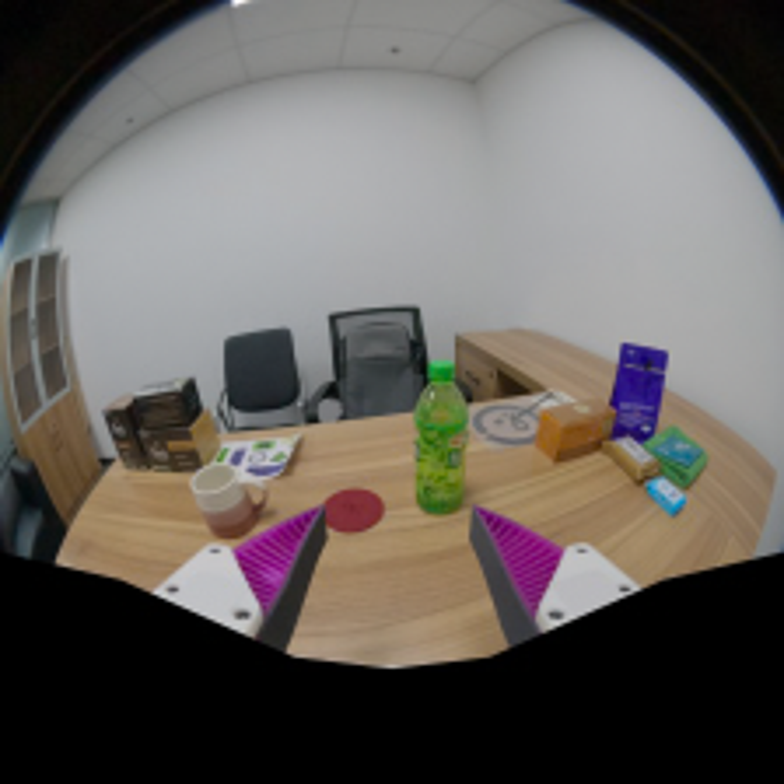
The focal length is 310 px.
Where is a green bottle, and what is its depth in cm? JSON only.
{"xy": [442, 442], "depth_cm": 34.7}
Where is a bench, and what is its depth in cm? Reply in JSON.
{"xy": [386, 589], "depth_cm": 27.9}
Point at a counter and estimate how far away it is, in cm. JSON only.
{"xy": [421, 579], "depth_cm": 29.1}
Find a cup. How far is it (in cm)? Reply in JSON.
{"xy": [225, 498], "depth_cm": 32.7}
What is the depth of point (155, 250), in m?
1.280
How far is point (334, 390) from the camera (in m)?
1.264
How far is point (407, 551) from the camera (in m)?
0.333
